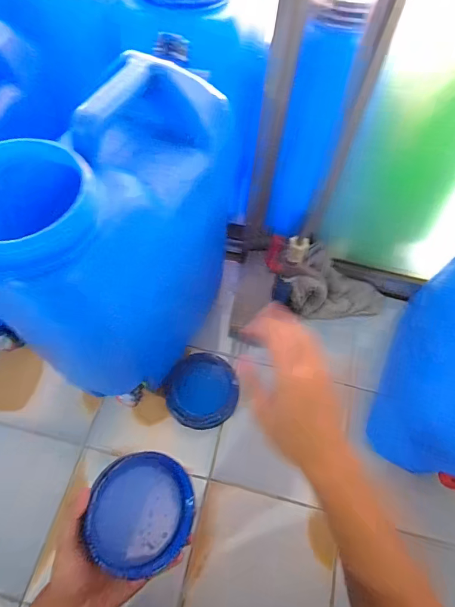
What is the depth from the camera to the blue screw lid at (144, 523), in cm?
43.9
